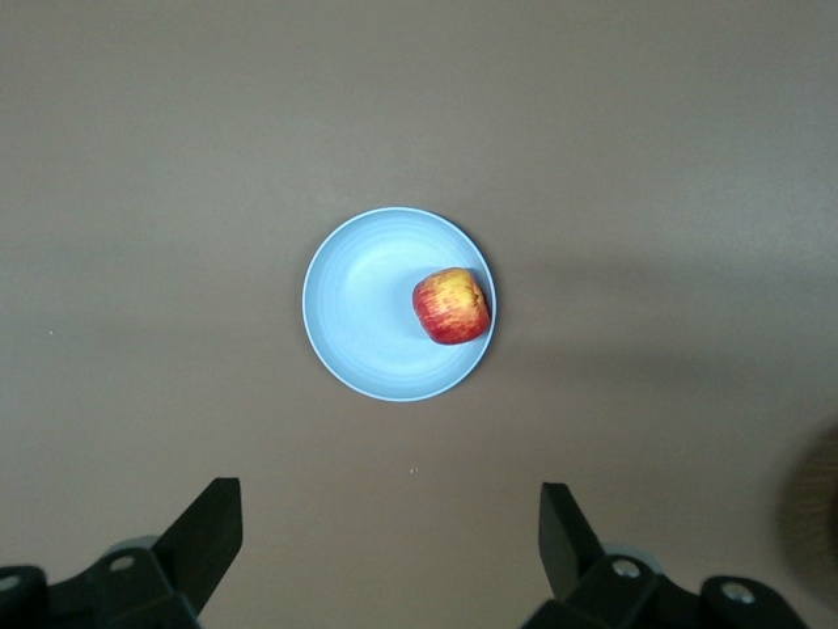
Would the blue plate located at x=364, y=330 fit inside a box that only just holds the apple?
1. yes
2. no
2
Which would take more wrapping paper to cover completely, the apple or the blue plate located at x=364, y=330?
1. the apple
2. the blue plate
2
